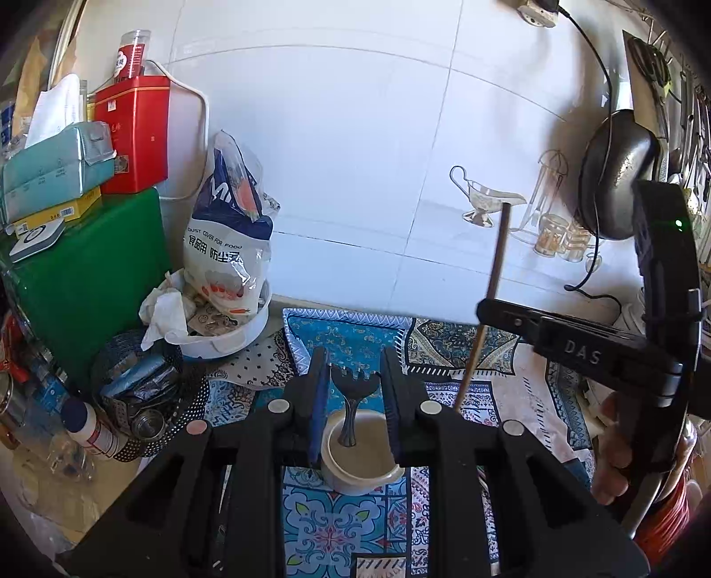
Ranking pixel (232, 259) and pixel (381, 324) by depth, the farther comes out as pixel (381, 324).
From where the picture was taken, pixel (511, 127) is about 29.1 cm away.
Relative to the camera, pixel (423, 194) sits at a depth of 36.8 cm.
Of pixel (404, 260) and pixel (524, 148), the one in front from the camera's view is pixel (524, 148).
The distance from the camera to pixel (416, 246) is 41.6 cm.
